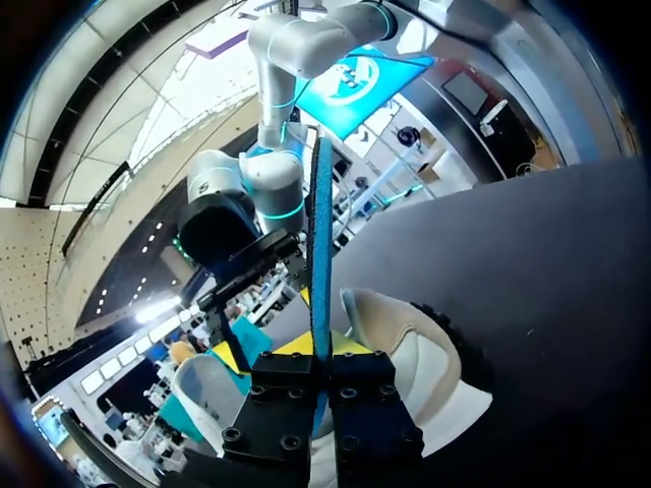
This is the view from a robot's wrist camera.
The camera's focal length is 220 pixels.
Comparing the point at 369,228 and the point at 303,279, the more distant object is the point at 369,228.
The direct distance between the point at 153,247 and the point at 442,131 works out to 743.3 centimeters.
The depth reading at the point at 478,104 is 114.0 centimeters.
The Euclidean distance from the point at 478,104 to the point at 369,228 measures 162.8 centimeters.
